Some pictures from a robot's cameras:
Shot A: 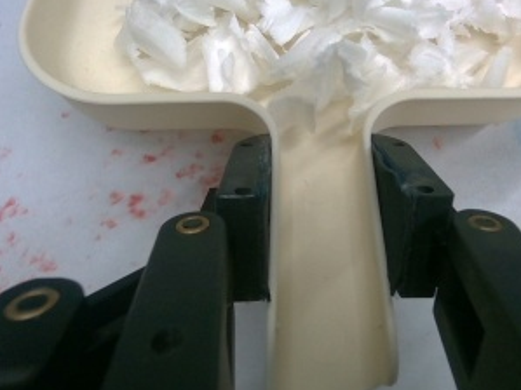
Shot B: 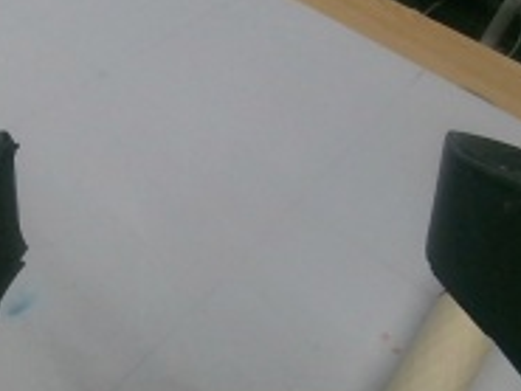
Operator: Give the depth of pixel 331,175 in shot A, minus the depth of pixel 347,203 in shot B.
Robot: -7.4 in.
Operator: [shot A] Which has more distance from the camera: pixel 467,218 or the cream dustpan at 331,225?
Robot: The cream dustpan at 331,225.
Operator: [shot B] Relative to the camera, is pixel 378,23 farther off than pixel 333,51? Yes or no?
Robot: Yes.
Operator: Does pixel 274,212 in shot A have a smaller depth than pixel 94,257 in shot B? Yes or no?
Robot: Yes.
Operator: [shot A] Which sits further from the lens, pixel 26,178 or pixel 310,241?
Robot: Pixel 26,178.
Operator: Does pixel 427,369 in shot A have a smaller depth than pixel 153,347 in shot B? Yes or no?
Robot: Yes.
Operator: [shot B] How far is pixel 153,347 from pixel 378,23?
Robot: 12.0 in.
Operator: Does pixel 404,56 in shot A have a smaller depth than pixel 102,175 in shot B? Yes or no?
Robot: Yes.
